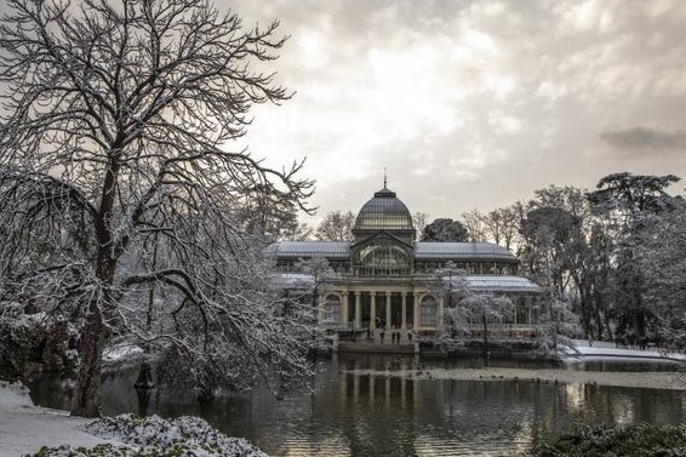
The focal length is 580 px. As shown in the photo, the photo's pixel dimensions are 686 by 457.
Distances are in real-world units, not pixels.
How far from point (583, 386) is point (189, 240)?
75.1 feet

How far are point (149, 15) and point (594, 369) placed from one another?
33.6 meters

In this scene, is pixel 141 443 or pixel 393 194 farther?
pixel 393 194

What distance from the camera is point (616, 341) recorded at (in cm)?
5151

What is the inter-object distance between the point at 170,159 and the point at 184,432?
4.57 m

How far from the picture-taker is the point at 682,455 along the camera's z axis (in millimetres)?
8171

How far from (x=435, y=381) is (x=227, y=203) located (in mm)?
20193

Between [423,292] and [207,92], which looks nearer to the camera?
[207,92]

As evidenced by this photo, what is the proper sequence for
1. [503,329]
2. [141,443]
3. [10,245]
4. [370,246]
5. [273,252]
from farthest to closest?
1. [370,246]
2. [503,329]
3. [273,252]
4. [10,245]
5. [141,443]

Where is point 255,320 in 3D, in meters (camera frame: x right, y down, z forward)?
(-1.55, 1.62, 10.29)

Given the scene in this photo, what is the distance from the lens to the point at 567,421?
18605 millimetres

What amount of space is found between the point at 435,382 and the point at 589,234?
32432 mm

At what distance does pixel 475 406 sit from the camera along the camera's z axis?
21113 mm

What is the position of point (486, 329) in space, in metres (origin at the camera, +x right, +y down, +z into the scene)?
(11.68, 8.18, 47.67)

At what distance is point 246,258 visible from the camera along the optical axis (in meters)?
11.7

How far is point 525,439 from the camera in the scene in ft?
53.1

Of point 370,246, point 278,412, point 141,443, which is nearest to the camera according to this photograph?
point 141,443

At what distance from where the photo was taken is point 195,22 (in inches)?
424

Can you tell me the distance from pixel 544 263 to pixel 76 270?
5164cm

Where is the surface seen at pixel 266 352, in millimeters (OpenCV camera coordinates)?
(-1457, 2338, 11068)

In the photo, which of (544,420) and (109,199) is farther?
(544,420)

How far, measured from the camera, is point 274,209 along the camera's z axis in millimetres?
10433

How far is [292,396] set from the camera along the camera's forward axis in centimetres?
2163
